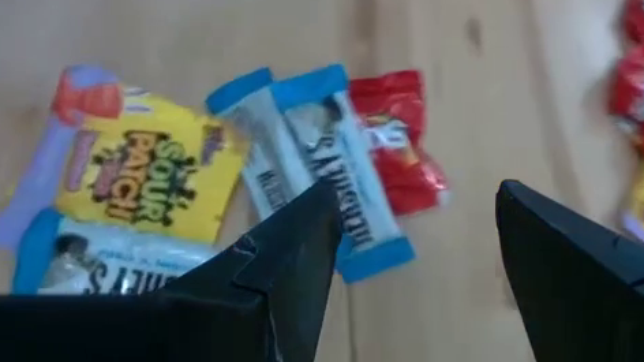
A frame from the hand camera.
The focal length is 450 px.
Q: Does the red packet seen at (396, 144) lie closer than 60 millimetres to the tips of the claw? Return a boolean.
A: false
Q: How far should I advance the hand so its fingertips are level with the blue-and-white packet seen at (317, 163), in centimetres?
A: 8.2 centimetres
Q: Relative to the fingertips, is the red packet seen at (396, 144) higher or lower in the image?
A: higher
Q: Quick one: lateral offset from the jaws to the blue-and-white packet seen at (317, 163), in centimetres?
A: left by 4.0 centimetres
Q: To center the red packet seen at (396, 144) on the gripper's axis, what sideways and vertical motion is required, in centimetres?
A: left by 0.5 centimetres / down by 2.8 centimetres
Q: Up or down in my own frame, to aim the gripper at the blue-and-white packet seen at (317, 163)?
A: down
